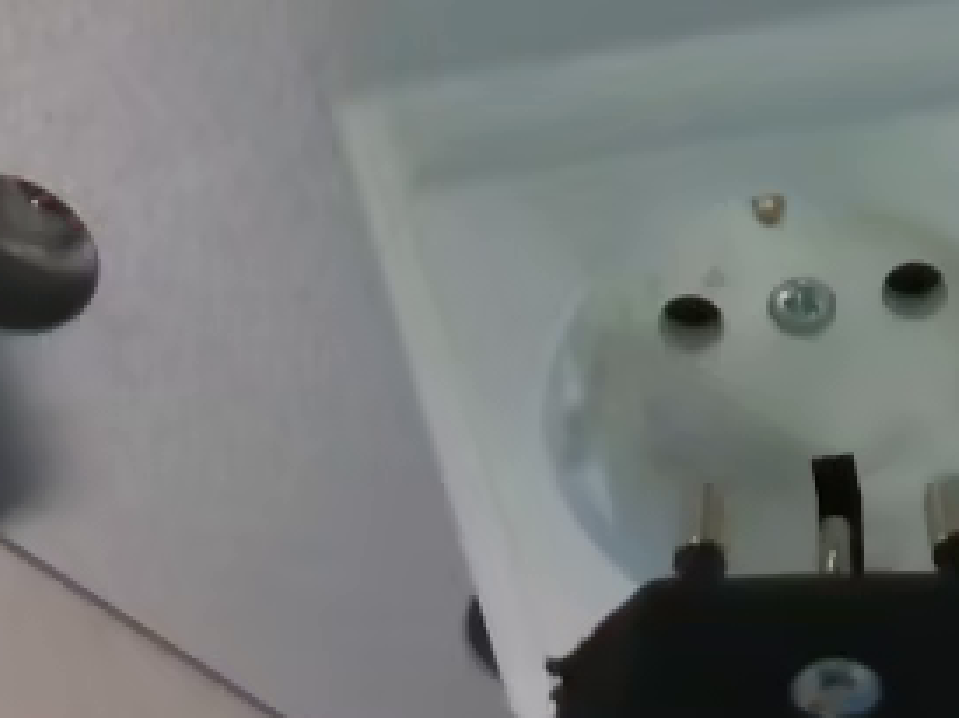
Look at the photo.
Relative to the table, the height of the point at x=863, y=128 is 0.046 m.
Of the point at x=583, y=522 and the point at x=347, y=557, the point at x=347, y=557 is lower.
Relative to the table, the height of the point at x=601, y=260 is 0.046 m.
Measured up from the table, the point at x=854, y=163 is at 0.046 m.
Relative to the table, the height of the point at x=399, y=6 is 0.028 m.
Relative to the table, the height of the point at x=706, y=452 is 0.036 m.
